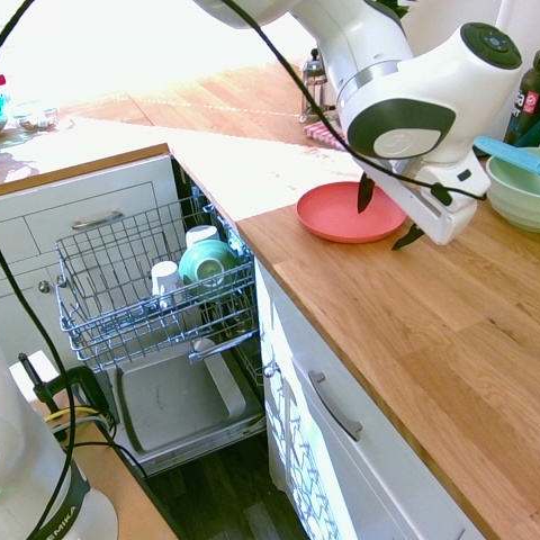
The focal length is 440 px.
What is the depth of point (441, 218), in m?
0.579
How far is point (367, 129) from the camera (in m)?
0.452
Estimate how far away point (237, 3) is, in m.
0.310
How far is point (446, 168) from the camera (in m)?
0.529
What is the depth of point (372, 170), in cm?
64.7
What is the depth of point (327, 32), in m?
0.478
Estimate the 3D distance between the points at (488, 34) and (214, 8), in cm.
28.2
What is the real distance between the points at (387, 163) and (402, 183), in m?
0.036
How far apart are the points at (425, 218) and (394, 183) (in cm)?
6.6
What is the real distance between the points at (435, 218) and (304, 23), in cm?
30.2
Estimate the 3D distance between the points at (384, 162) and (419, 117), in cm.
18.7
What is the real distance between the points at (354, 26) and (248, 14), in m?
0.212
